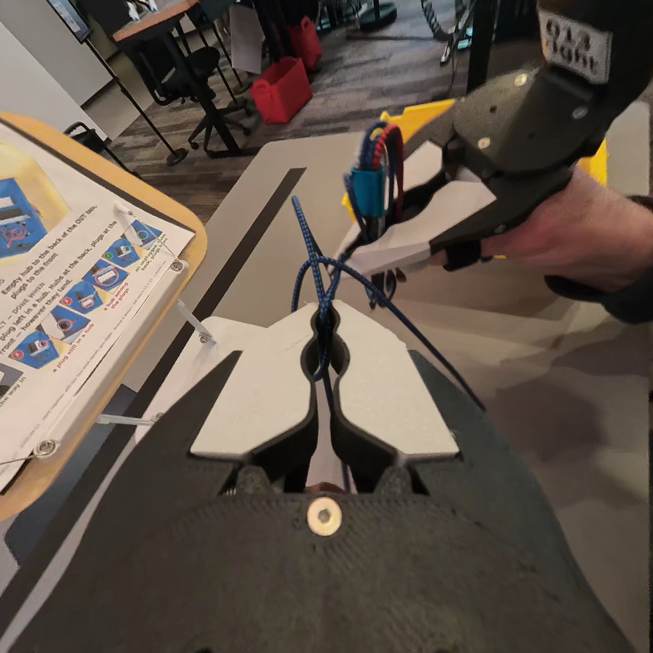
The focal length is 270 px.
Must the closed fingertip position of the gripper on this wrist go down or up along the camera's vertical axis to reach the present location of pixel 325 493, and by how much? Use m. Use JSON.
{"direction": "down", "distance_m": 0.042}

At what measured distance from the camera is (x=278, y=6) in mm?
2335

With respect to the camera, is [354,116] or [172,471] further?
[354,116]

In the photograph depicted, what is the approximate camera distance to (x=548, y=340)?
305mm

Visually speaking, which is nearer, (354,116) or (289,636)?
(289,636)

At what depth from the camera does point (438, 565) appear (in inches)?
1.70

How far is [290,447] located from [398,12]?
13.916 feet

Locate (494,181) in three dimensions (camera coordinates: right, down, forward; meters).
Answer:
(0.092, -0.079, 0.150)

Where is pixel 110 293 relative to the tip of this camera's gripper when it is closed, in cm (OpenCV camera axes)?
(-21.3, -2.2, 12.7)

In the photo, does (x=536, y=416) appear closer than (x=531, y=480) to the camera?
No

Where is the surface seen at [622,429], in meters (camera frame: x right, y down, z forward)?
(0.272, 0.094, 0.251)

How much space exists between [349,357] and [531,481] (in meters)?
0.054

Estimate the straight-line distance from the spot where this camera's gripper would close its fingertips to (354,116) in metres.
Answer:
2.486

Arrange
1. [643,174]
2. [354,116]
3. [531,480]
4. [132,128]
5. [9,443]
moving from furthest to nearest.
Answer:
[132,128]
[354,116]
[643,174]
[9,443]
[531,480]

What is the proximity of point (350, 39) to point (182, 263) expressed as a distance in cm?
385.2

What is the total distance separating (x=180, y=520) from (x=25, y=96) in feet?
16.440

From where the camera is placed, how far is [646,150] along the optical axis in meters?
0.378

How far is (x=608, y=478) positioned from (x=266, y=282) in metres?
0.486

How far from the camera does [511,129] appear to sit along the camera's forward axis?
0.490 feet

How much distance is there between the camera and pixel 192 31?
191.47 inches

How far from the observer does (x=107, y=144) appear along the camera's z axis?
3.704m

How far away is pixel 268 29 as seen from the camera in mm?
2355

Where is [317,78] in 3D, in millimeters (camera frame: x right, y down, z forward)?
(-86, -2369, 2613)

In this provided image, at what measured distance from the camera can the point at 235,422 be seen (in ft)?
0.229

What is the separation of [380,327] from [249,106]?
357.4cm

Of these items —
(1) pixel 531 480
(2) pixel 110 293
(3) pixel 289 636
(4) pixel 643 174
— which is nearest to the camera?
(3) pixel 289 636

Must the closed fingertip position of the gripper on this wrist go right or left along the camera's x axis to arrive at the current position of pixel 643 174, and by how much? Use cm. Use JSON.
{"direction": "right", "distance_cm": 42.0}
